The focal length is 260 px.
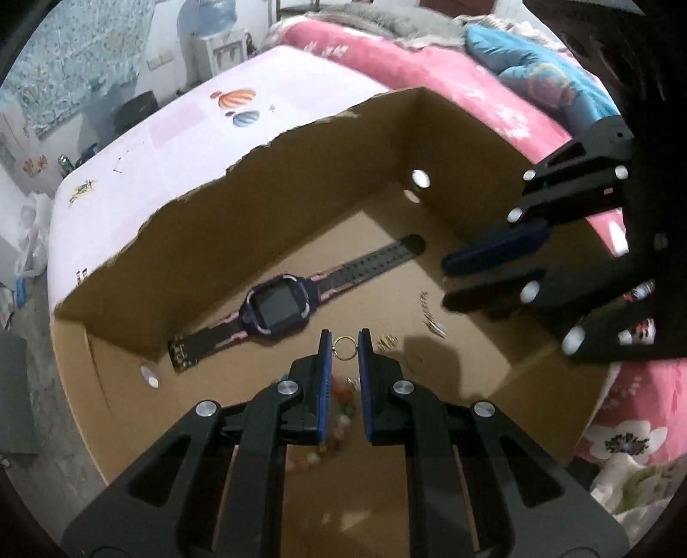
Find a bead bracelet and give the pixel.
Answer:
(339, 399)

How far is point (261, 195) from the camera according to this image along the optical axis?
149 millimetres

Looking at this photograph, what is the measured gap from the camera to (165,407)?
0.135 metres

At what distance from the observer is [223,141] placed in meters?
0.279

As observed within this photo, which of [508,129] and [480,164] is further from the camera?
[508,129]

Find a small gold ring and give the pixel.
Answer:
(345, 346)

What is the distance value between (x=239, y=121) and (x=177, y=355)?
0.983 ft

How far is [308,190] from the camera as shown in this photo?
17.7 cm

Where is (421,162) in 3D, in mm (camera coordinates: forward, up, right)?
(212, 99, 67)

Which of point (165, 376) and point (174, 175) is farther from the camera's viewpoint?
point (174, 175)

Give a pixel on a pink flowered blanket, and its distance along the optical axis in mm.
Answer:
[507,111], 311 mm

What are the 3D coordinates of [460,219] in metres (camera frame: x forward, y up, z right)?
(0.217, 0.050, 0.103)

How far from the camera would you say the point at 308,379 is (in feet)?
0.286

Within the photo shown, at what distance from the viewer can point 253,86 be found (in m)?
0.329

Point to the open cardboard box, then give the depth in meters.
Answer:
[300, 180], 0.164 meters

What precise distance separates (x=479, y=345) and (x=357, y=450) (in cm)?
12.5

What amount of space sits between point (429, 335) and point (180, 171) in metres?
0.320

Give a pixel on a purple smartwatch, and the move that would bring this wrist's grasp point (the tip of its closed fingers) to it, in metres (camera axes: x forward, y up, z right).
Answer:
(279, 307), offset (0.052, 0.012, -0.046)

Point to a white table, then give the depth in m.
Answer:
[172,128], 0.292 m

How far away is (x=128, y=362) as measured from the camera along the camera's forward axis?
12.8cm

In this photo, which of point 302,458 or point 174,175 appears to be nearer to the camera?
point 302,458

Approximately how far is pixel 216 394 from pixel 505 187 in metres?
0.261

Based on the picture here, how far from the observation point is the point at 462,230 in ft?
0.729
